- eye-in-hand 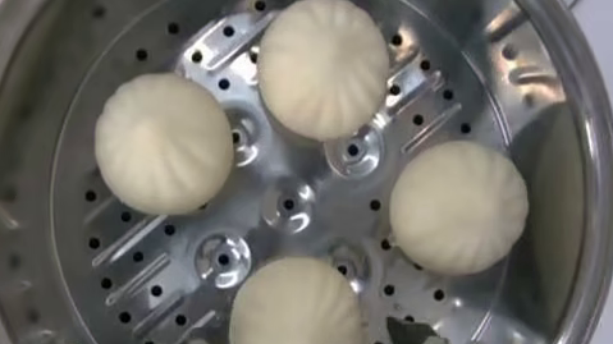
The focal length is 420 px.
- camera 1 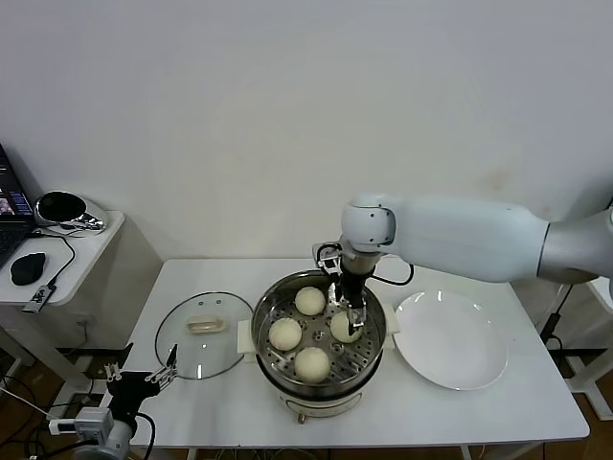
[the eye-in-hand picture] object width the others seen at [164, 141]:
7.1 cm
